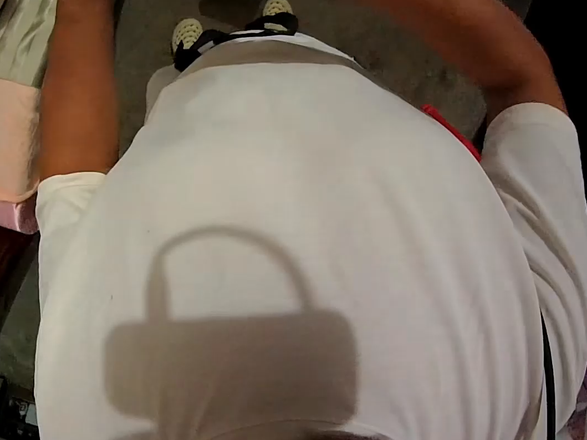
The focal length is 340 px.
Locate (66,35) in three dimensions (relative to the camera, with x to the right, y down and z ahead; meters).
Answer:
(-0.171, -0.151, 0.198)

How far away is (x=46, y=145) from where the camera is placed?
240 mm

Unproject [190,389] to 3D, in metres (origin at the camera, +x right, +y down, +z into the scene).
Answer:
(-0.043, 0.079, 0.138)

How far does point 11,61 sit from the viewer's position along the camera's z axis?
48.3 centimetres

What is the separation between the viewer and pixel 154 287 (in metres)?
0.168

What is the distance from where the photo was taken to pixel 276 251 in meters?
0.163

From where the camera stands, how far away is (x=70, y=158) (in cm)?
25.7

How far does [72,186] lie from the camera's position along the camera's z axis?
0.856 feet

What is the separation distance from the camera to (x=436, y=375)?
13.6 cm

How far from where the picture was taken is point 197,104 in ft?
0.802

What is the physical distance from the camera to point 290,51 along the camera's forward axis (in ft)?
0.982

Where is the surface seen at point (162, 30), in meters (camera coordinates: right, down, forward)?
(-0.438, -0.696, 1.038)
